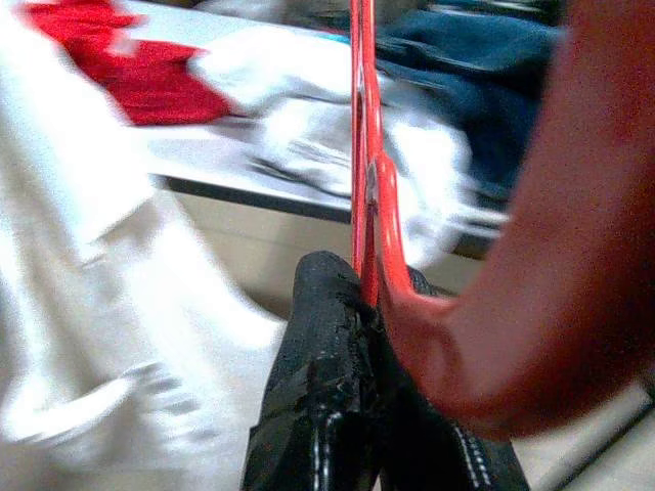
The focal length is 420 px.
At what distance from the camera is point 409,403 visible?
0.204 ft

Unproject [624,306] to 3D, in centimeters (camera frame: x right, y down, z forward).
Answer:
(3.1, 0.7, 4.2)

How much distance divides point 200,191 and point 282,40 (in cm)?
15.4

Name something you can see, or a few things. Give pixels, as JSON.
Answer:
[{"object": "red hanger", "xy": [366, 152]}]

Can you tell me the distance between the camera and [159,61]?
1.550ft

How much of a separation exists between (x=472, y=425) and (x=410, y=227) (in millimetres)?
291

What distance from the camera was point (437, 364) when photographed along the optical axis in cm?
6.1

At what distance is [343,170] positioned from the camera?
0.368 metres

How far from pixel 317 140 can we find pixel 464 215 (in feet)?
0.467

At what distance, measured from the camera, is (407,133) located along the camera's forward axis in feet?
1.157

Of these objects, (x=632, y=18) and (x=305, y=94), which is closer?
(x=632, y=18)

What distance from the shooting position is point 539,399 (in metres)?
0.049

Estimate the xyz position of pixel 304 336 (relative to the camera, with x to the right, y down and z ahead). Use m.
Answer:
(-0.004, 0.015, 0.063)

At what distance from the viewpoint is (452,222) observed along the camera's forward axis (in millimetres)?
332

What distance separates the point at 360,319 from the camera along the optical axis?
0.068 metres

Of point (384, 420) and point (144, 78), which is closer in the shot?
point (384, 420)

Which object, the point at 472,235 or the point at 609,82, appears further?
the point at 472,235

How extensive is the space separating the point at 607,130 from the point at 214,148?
0.398 m
